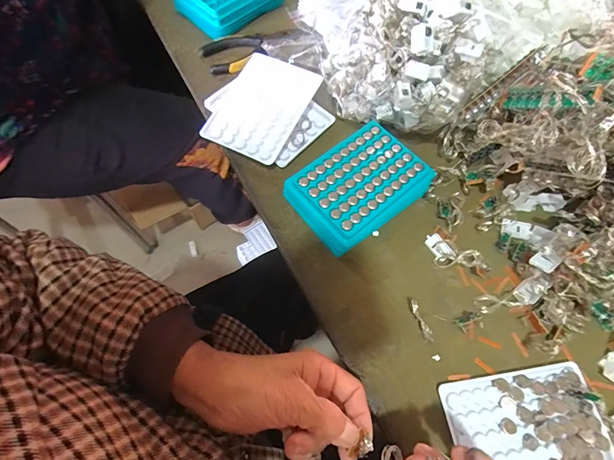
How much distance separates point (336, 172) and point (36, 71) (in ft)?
1.580

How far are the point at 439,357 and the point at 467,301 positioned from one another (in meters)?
0.063

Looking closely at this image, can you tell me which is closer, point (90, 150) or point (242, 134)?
point (242, 134)

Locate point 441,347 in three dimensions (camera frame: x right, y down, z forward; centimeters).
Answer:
(12.3, 10.7, 31.3)

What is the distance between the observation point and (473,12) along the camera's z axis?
349mm

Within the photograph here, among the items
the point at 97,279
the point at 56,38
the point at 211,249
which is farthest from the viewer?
the point at 211,249

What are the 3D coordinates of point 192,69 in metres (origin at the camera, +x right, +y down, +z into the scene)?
(-0.147, -0.207, 0.439)

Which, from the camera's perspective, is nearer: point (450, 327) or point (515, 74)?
point (450, 327)

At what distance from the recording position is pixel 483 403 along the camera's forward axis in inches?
11.58

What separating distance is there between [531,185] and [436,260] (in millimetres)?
146

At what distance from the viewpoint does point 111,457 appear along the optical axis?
20.1 centimetres

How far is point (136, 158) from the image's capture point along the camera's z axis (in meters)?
0.608

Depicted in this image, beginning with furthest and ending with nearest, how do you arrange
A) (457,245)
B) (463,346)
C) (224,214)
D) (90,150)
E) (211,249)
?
(211,249)
(224,214)
(90,150)
(457,245)
(463,346)

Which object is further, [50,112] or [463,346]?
[50,112]

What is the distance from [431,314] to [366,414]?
112 millimetres

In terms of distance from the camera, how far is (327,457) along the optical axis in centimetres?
43.3

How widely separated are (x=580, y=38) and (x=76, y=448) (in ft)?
1.885

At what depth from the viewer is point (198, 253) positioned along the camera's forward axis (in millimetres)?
1084

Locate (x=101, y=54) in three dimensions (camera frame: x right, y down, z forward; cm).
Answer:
(-35.6, -30.5, 59.1)

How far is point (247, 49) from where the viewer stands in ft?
1.498

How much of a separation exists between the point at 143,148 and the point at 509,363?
0.614 m

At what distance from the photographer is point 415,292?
33.2cm

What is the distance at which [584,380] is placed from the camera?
29.9 centimetres
